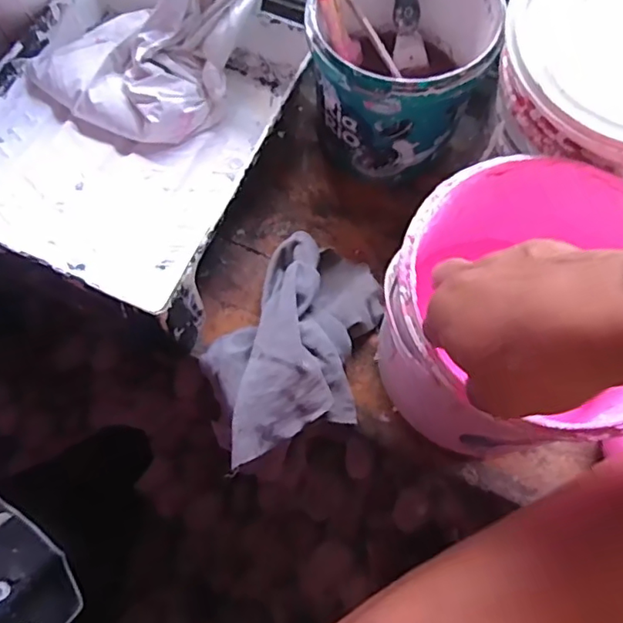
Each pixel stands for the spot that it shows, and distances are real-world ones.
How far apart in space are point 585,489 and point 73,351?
109.7cm

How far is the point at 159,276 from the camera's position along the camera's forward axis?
20.39 inches

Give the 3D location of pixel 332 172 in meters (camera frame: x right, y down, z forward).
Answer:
(0.022, -0.147, 0.587)

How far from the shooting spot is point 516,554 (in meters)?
0.262

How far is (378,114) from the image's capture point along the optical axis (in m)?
0.480

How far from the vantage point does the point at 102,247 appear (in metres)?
0.527

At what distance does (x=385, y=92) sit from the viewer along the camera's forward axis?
0.444 m

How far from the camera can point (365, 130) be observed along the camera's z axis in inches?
20.12

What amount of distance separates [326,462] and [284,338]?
72.0 cm

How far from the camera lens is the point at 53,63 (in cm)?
56.7

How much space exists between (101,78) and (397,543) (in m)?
0.958

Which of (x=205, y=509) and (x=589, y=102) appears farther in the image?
(x=205, y=509)

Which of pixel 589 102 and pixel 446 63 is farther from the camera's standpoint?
pixel 446 63

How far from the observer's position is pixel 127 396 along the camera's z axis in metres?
1.168

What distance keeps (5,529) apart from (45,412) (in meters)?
0.592

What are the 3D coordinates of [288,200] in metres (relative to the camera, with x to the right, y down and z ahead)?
(-0.024, -0.115, 0.576)

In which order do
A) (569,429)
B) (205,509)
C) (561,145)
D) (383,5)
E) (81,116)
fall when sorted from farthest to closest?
(205,509) → (81,116) → (383,5) → (561,145) → (569,429)

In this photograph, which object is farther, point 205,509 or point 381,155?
point 205,509

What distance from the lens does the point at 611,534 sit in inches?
10.14

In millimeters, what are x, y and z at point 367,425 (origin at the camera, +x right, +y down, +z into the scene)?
(48, 98, 508)

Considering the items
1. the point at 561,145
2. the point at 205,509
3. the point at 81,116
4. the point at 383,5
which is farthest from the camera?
the point at 205,509

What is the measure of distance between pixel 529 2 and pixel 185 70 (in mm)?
336

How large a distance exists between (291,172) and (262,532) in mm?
785
